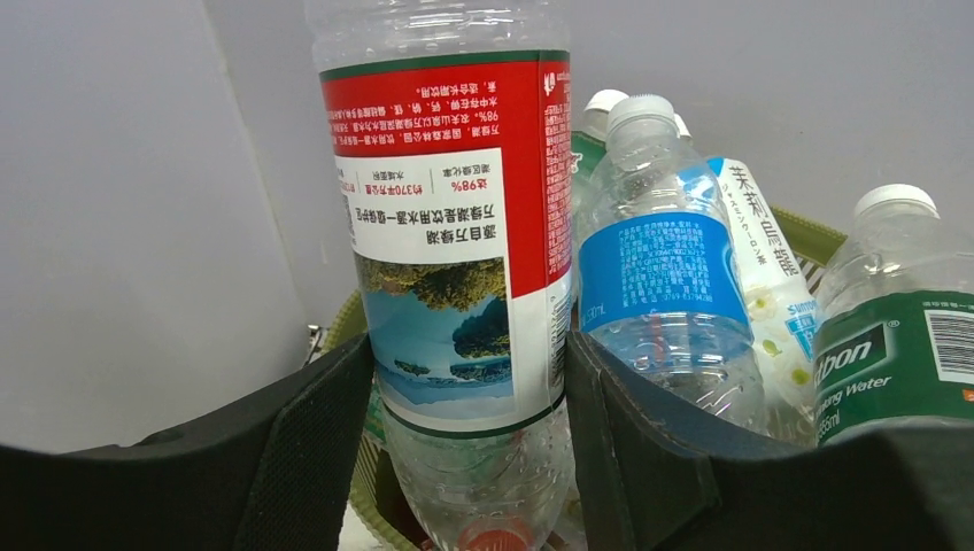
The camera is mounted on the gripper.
**Which is nearer the fingertip pads, the green label at (x=894, y=349) or the blue label at (x=657, y=258)?**
The blue label

